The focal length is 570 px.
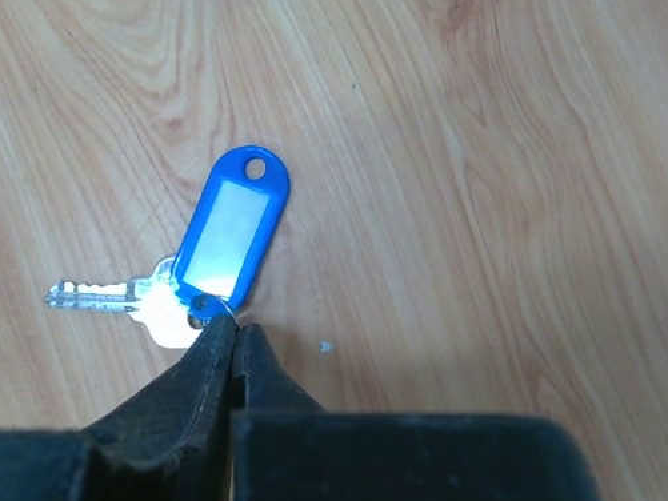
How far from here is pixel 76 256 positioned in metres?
0.16

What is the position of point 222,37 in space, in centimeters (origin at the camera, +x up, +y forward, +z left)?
(6.0, 15.9, 3.2)

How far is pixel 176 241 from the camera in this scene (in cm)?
15.6

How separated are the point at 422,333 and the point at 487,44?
7.5 centimetres

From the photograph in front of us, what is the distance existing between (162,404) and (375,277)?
0.08 m

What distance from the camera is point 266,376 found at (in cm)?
10.0

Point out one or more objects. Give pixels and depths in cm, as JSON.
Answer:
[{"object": "blue tag", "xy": [234, 239], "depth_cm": 15.0}, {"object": "silver key", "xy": [131, 301], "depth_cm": 15.6}]

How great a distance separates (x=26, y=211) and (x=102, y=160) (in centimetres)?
2.9

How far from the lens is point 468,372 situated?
148 millimetres

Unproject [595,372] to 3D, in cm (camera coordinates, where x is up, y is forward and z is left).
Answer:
(-2.9, 14.5, -6.2)

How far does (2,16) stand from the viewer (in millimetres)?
165

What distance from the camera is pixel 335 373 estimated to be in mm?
150

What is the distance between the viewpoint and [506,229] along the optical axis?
149 millimetres

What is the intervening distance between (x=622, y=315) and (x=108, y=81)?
0.15 m

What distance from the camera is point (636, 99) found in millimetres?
148
